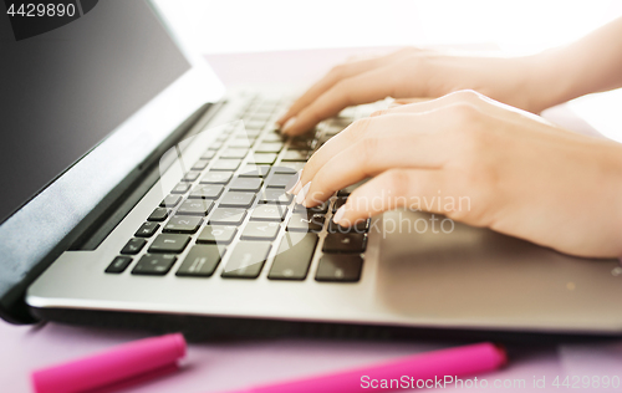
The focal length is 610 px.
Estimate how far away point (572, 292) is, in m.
0.224
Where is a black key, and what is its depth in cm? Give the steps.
Pixel: (294, 256)
Endpoints: (278, 279), (310, 234)
Size in the image = √((310 − 278)² + (279 − 234)²) = 55 px
Physical size ≈ 2.3 cm
Depth = focal length × physical size ÷ size in the image = 610 × 2.3 ÷ 55 = 25.5 cm
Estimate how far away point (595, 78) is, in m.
0.354
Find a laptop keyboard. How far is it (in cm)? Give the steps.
Pixel: (248, 213)
Endpoints: (106, 270), (350, 188)
Size in the image = √((350 − 106)² + (270 − 188)²) = 257 px
Physical size ≈ 12.0 cm
Depth = focal length × physical size ÷ size in the image = 610 × 12.0 ÷ 257 = 28.5 cm
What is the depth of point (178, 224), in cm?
28.4
